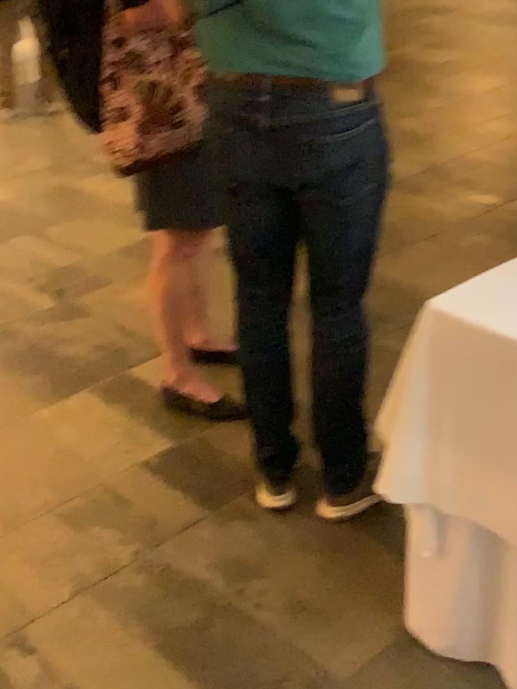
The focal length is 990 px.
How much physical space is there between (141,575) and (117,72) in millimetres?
1139

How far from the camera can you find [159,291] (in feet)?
11.4

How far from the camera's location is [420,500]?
1.84 m

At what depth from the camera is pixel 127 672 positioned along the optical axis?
197cm

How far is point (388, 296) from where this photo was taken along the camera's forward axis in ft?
7.12

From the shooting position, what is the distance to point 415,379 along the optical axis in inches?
70.6

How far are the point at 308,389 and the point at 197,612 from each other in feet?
1.77

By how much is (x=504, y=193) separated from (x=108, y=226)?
5.52 feet

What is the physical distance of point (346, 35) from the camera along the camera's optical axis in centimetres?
181

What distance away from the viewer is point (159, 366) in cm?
307

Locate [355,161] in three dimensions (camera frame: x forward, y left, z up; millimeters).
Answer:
(1924, -190, 360)

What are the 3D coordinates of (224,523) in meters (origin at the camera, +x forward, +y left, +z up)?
(2.36, 0.08, -0.42)

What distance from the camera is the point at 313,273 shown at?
2162 mm

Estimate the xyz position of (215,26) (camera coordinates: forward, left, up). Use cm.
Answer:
(204, 9, 66)

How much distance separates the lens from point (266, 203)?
225cm
